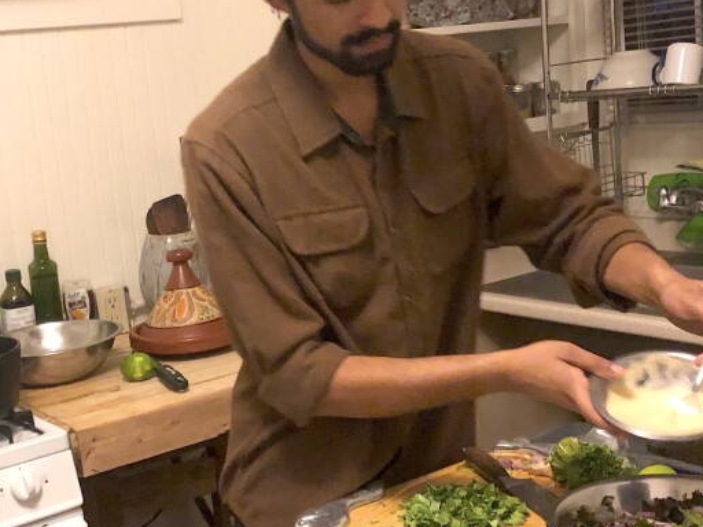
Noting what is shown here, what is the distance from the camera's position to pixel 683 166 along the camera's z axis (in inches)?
109

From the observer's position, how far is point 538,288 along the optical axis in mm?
2630

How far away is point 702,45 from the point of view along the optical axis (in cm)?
265

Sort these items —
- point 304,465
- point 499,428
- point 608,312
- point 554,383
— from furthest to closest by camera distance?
1. point 499,428
2. point 608,312
3. point 304,465
4. point 554,383

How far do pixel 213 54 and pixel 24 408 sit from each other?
1088mm

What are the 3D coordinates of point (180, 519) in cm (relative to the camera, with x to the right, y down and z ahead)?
(-45, 67, 275)

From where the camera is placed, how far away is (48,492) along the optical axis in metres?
1.87

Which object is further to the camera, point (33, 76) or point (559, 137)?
point (559, 137)

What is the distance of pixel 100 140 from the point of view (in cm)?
253

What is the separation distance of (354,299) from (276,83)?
0.29 m

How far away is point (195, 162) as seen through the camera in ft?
4.19

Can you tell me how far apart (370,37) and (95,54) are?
1.43 meters

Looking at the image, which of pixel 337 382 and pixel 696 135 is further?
pixel 696 135

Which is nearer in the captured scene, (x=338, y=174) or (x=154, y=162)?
(x=338, y=174)

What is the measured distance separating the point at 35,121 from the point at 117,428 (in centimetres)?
84

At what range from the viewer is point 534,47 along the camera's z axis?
3163 millimetres

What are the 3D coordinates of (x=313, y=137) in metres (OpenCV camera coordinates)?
(-0.05, -0.15, 1.29)

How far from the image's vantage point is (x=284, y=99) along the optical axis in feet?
4.28

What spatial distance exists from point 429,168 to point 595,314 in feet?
3.57

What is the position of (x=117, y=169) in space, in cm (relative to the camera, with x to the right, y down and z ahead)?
(-57, -23, 256)

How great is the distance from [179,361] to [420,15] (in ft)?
3.75

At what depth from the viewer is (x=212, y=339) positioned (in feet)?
7.66

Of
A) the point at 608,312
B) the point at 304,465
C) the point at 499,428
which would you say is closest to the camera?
the point at 304,465
